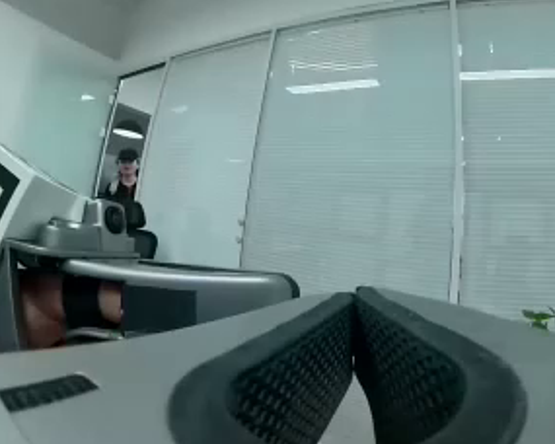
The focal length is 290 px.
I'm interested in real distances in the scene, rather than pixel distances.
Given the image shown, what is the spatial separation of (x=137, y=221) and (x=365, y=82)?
1589mm

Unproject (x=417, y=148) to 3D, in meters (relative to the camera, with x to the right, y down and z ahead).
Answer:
(0.615, -0.310, 1.172)

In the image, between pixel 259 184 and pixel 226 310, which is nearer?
pixel 226 310

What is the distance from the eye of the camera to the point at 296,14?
1566 mm

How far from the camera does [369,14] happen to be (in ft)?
4.263

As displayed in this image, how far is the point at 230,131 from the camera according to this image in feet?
5.945

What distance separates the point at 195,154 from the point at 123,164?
3.367ft

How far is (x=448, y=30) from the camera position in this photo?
41.55 inches

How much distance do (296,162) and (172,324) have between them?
4.800 ft

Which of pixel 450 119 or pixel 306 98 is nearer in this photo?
pixel 450 119

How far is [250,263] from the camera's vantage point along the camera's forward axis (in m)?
1.675

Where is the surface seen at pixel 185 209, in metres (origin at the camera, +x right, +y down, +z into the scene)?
(-0.602, -0.071, 2.008)

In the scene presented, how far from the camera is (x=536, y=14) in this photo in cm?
79.0

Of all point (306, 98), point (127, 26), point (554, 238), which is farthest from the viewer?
point (127, 26)

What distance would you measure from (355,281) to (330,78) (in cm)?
104.7

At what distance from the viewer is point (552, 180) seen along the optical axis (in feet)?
2.762

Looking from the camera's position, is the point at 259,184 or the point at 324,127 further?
the point at 259,184

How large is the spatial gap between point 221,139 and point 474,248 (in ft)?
5.104

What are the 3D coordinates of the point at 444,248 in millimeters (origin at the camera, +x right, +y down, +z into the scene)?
(683, 139, 1114)

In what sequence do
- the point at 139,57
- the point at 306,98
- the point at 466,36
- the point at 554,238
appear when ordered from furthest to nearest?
the point at 139,57
the point at 306,98
the point at 466,36
the point at 554,238

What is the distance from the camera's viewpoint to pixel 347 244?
136.2 centimetres

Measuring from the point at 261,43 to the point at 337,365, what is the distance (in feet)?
6.626

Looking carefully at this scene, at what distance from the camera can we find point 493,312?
39.38 inches
